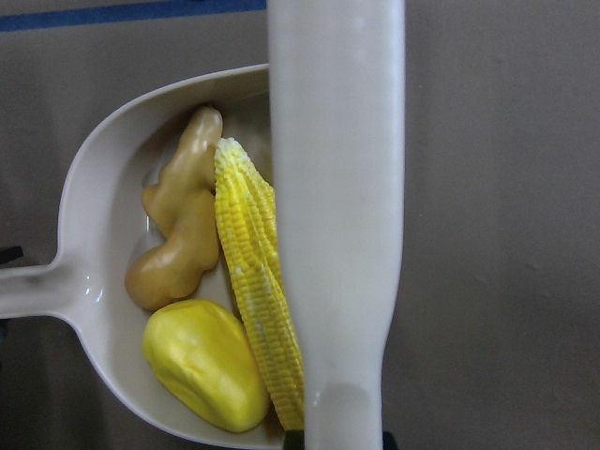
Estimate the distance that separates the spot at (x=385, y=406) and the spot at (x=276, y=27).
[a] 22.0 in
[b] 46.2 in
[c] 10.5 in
c
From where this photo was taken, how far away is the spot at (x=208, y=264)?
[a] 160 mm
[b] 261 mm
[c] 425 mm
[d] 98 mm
b
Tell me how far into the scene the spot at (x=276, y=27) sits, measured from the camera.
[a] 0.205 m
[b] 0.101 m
b
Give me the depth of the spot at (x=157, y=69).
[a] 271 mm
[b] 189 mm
a
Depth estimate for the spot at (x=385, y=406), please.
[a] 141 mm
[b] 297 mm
b
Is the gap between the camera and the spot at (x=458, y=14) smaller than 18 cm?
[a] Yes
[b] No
b
